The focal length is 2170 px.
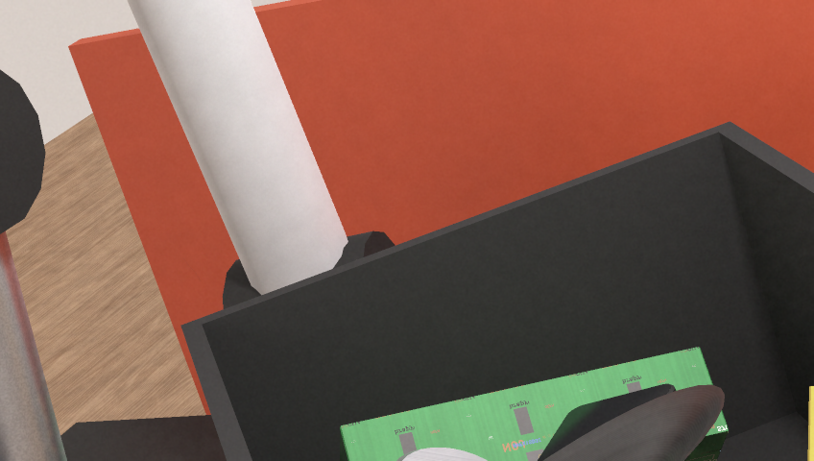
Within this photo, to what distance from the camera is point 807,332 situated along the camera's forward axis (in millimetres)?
1441

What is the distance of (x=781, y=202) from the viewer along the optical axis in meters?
1.389

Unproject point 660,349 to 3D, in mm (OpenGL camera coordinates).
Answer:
(177, -82, -1511)

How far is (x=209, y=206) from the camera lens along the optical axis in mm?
2037

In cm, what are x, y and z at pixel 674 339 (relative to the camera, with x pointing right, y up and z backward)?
(18.6, -7.6, -151.1)

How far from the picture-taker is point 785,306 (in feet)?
4.828

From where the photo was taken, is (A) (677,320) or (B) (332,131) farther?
(B) (332,131)

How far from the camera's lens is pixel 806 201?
1335 mm

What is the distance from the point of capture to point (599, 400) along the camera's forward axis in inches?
51.65

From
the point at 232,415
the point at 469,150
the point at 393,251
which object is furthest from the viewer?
the point at 469,150

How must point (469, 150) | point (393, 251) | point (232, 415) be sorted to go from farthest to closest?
point (469, 150) → point (393, 251) → point (232, 415)

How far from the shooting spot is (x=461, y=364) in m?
1.484

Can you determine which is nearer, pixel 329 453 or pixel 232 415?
pixel 232 415

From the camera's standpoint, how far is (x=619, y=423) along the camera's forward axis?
1195mm

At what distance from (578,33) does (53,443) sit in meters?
0.976

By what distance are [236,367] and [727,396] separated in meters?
0.350

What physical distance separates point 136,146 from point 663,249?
71.0 cm

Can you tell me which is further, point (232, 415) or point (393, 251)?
point (393, 251)

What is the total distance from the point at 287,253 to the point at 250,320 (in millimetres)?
164

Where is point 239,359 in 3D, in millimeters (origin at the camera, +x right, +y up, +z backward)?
(-112, -86, -1450)

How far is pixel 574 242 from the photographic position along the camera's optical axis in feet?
4.846

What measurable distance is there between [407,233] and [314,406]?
1.605 feet

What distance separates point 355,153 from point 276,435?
506 mm
